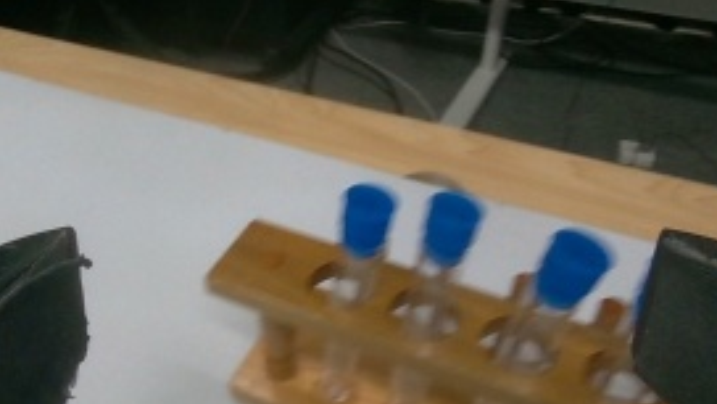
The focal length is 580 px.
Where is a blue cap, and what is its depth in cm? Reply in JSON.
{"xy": [578, 260], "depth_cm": 14.8}
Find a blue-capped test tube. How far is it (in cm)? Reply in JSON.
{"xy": [367, 199], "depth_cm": 17.1}
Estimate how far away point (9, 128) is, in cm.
44.6
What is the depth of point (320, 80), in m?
1.774
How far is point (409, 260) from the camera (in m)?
0.321
